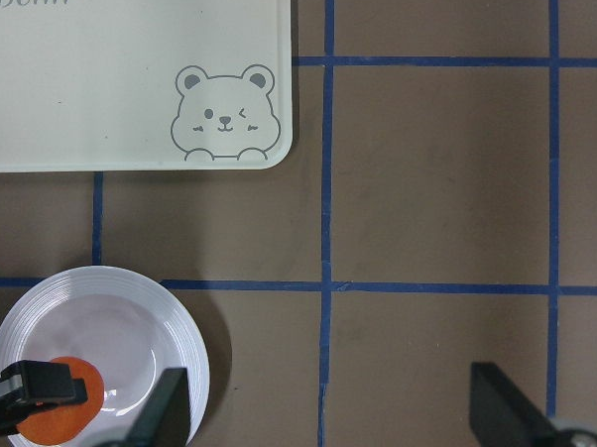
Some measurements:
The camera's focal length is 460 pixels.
Q1. Lateral shift needed to align the end effector with the round plate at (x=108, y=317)?
A1. I'd say 20.5 cm left.

Q2. Does pointing the jaws straight at the tray at (x=113, y=69) require an upward or a downward shift in the gripper camera image?
A2. Go up to aim at the tray at (x=113, y=69).

Q3. If the gripper were to line up with the tray at (x=113, y=69), would it shift left or right?
A3. Should be left.

Q4. how far ahead along the gripper direction is the round plate
A4. That'd be 31.2 cm.

Q5. Report the distance the tray at (x=113, y=69) lies ahead of the fingertips along the gripper's heading.
A5. I'd say 35.3 cm.

